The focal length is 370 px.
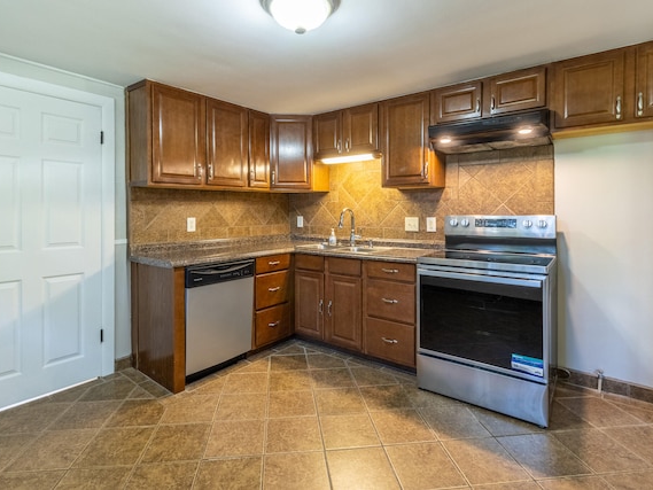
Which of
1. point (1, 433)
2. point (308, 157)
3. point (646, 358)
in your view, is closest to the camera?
point (1, 433)

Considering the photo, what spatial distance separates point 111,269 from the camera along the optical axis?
8.80 feet

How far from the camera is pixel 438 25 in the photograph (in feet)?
6.28

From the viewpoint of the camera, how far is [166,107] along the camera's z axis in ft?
8.70

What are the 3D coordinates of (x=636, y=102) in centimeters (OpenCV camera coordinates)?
(173, -80, 216)

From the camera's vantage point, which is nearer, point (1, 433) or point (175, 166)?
point (1, 433)

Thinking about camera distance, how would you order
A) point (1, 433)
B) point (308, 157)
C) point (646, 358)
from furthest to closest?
point (308, 157) > point (646, 358) > point (1, 433)

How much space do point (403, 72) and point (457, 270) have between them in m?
1.36

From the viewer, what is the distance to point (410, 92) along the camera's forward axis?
9.53 feet

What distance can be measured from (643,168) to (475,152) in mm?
1004

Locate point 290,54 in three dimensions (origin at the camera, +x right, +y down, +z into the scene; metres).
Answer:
(-0.22, -1.14, 2.22)

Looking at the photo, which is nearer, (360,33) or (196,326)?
(360,33)

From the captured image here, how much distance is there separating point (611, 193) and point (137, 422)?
3.20 metres

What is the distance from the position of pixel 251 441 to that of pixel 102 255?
169 centimetres

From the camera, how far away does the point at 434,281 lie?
2449 mm

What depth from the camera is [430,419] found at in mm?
2172

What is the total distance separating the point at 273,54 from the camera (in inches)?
87.4

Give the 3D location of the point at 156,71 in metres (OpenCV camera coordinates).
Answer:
(-1.12, -1.14, 2.42)

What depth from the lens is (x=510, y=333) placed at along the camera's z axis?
2.21 metres

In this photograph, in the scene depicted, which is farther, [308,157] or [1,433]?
[308,157]

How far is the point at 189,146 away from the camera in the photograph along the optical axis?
2805 mm

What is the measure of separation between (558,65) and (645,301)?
1.56 m

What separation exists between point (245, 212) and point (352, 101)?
1.46 metres
